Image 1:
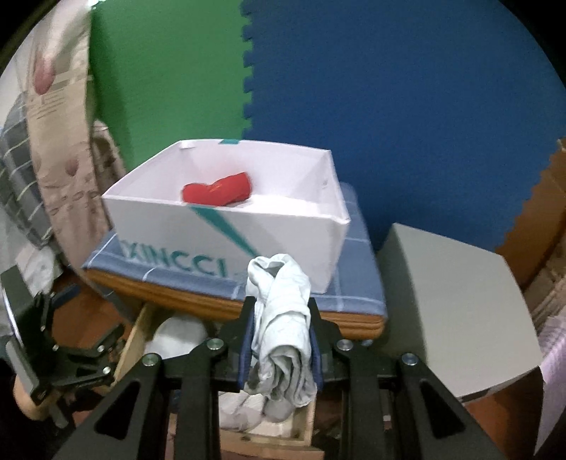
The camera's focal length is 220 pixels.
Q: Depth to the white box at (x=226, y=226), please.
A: approximately 203 mm
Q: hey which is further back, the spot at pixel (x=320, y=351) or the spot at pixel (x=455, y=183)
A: the spot at pixel (x=455, y=183)
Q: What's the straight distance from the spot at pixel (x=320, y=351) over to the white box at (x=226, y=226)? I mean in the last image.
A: approximately 155 mm
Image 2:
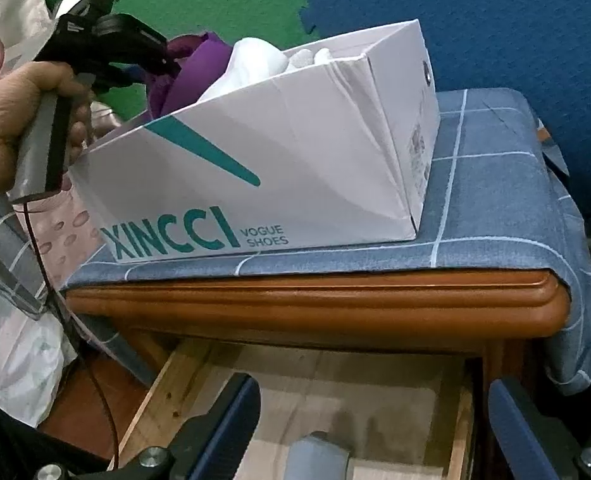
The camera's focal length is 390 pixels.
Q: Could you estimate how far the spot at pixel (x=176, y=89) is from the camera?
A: approximately 333 mm
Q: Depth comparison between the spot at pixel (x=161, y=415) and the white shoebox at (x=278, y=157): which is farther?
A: the spot at pixel (x=161, y=415)
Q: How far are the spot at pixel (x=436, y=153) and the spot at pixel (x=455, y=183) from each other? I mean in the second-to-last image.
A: approximately 119 mm
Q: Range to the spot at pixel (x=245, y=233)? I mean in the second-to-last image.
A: approximately 207 mm
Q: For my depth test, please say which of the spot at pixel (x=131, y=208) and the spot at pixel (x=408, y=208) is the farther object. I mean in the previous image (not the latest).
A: the spot at pixel (x=408, y=208)
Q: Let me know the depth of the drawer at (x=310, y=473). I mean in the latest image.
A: approximately 307 mm
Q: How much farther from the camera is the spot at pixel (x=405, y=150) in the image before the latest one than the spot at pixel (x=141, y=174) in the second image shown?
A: 187 mm
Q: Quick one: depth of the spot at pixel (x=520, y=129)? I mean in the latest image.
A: approximately 312 mm
